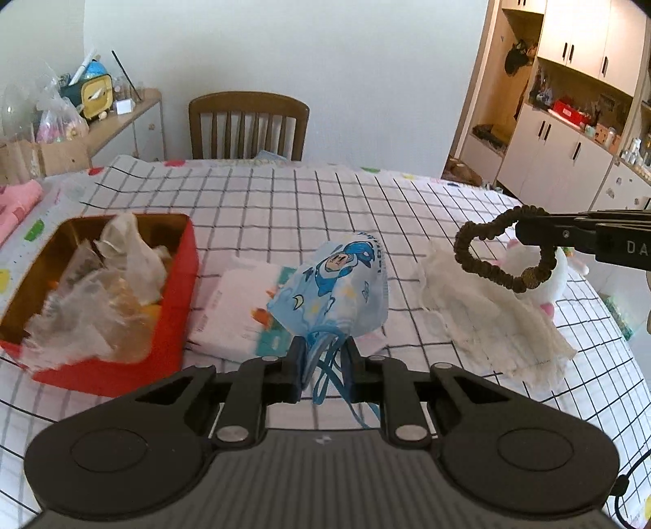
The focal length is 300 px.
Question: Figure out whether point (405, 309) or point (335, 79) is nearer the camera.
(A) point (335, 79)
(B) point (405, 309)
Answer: (B)

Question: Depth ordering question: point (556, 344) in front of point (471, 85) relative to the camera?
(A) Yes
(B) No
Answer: (A)

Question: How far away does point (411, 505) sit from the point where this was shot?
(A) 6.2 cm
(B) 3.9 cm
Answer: (B)

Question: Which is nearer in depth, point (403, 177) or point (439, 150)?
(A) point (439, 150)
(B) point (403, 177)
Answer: (B)

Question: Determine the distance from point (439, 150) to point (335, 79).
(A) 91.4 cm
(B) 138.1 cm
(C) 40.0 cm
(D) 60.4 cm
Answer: (D)

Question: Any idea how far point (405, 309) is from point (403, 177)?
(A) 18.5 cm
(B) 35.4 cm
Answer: (B)

